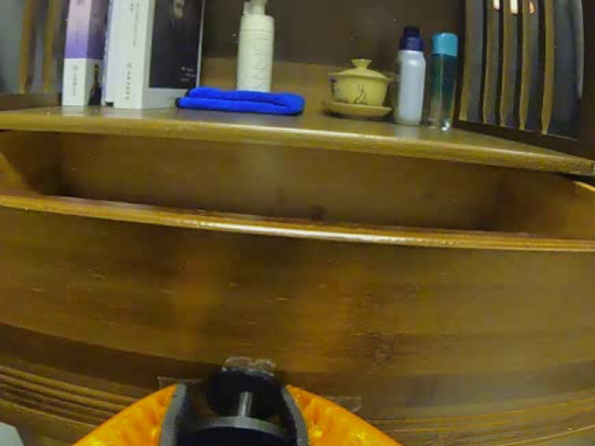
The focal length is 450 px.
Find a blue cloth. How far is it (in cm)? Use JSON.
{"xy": [209, 99], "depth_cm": 50.6}
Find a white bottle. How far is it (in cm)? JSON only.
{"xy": [257, 23], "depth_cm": 51.5}
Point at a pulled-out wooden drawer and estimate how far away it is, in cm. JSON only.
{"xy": [51, 270], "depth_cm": 14.7}
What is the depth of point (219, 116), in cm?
38.8
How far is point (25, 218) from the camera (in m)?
0.144
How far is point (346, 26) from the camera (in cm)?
59.9
